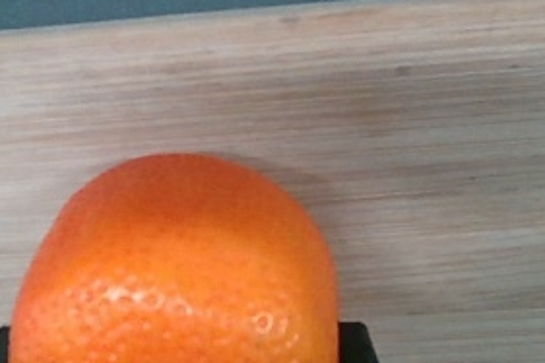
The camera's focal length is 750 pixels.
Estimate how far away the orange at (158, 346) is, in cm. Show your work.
Actual size ≈ 5.9 cm
Edge pixels: (10, 346), (338, 346)
Size in the image = 338 - 10 = 328 px
Distance = focal length * actual size / size in the image = 750 * 5.9 / 328 = 13.5 cm
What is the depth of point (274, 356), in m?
0.128
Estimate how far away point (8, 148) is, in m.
0.174
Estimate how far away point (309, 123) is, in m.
0.169
